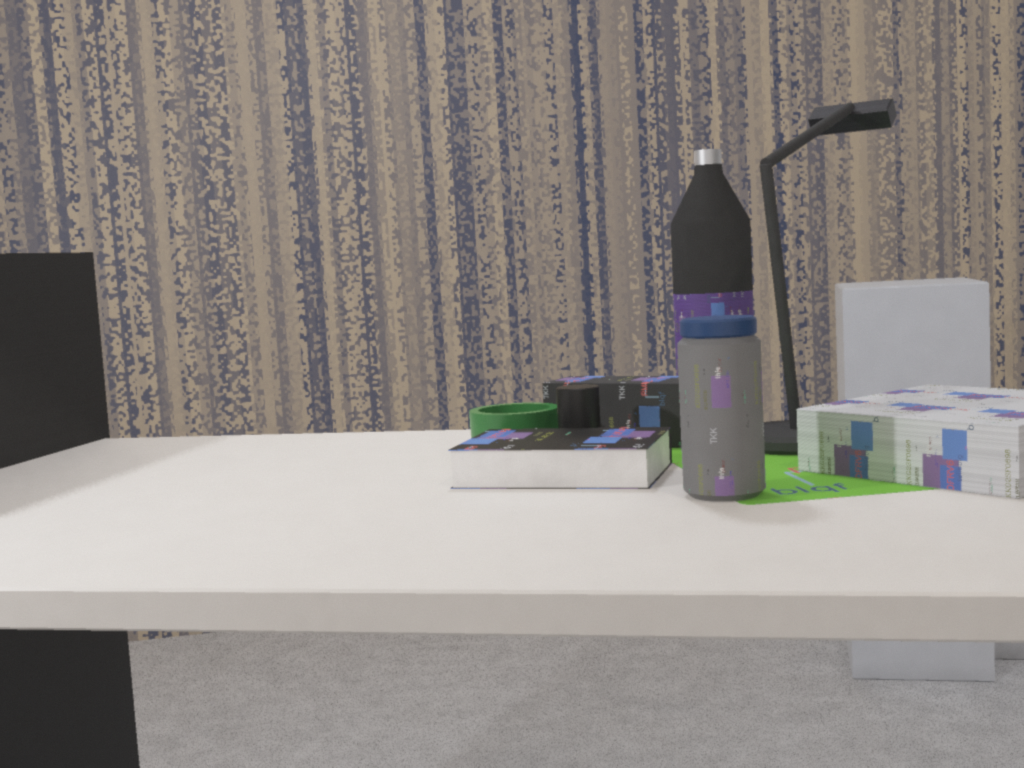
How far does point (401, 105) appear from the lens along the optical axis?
3.435m

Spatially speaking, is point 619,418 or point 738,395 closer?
point 738,395

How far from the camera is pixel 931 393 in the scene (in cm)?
113.8

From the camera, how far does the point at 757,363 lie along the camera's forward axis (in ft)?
3.193

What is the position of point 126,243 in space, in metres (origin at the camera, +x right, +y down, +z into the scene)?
(-1.059, -0.386, 3.327)

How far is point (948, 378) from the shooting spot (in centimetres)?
269.6

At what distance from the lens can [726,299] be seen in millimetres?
1309

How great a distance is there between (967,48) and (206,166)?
7.649 feet

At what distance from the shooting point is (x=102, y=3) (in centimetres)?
325.9

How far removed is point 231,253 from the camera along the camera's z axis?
3383mm

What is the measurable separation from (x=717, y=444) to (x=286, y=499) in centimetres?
39.3

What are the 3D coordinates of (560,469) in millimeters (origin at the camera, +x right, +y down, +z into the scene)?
(43, 76, 1070)

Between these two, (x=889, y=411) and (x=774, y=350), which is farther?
(x=774, y=350)

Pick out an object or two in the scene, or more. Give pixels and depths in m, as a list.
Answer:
- jar [721,408]: 0.964 m
- book [563,458]: 1.068 m

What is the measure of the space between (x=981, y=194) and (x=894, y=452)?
3.091 meters

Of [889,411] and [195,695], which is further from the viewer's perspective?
[195,695]

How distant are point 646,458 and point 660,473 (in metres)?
0.070

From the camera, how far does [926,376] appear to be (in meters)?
2.705
